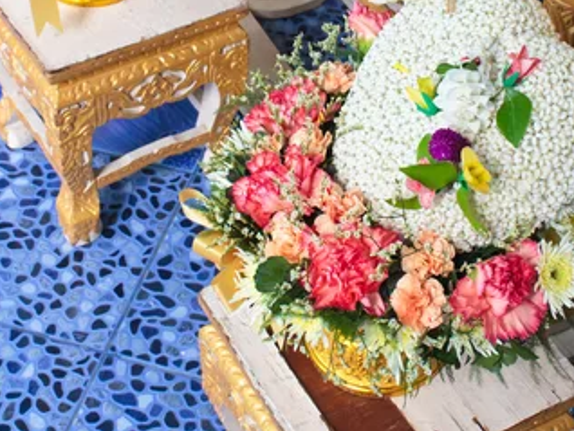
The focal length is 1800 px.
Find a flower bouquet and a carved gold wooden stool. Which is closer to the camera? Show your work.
Flower bouquet: pixel (417, 184), depth ~ 149.1 cm
Carved gold wooden stool: pixel (109, 64), depth ~ 198.7 cm
Compare the depths: 149.1 < 198.7
Closer: flower bouquet
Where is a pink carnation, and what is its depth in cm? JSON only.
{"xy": [504, 294], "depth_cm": 148.1}
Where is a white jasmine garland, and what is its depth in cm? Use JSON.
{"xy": [515, 174], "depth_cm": 148.6}
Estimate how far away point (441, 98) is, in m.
1.48
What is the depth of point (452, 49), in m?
1.52
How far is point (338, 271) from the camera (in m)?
1.49
